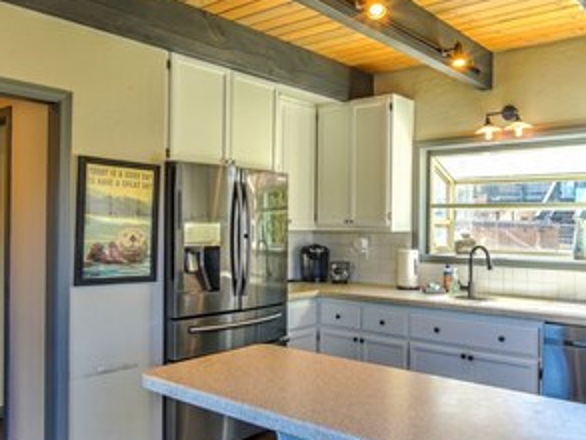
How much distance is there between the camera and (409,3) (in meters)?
3.11

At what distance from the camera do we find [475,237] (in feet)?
13.4

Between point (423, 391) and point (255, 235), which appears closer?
point (423, 391)

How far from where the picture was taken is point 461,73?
361 centimetres

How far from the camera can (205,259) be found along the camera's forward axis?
11.5ft

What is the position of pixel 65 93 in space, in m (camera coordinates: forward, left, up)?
(2.99, 1.11, 0.63)

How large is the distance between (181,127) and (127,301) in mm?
1059

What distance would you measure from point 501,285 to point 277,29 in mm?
2320

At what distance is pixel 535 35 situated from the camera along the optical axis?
3499 millimetres

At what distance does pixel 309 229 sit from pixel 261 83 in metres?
1.29

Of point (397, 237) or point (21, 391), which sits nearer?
point (21, 391)

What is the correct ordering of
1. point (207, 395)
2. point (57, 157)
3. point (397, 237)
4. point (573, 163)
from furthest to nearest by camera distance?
point (397, 237) > point (573, 163) > point (57, 157) > point (207, 395)

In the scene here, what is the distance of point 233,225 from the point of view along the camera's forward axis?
362cm

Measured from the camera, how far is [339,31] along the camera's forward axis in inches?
146

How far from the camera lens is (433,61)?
3.36 meters

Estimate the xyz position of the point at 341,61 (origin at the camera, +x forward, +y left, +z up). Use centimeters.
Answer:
(440, -40, 124)

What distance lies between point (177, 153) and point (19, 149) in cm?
87

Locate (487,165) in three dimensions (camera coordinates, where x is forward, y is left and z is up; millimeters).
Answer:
(4046, -1452, 409)

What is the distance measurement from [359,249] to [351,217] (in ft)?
1.26

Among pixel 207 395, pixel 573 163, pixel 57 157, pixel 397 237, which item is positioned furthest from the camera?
pixel 397 237

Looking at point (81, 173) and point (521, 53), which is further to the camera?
point (521, 53)

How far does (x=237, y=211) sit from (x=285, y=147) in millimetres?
926

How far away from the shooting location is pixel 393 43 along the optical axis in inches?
120
